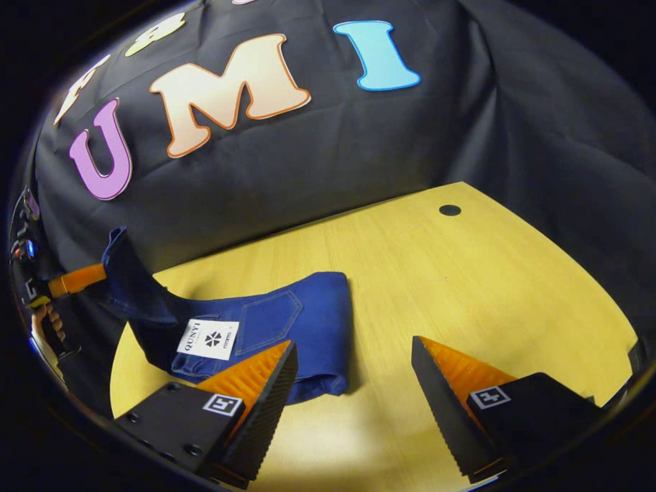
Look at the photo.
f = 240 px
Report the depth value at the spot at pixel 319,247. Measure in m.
0.559 m.
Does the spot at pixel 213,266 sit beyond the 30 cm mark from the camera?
Yep.
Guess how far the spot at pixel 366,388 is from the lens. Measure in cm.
25.2 cm.
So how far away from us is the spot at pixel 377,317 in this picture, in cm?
34.9 cm.
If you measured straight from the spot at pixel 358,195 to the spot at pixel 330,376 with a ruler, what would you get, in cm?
52.2 cm.
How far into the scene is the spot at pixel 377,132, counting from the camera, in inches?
20.4 in.
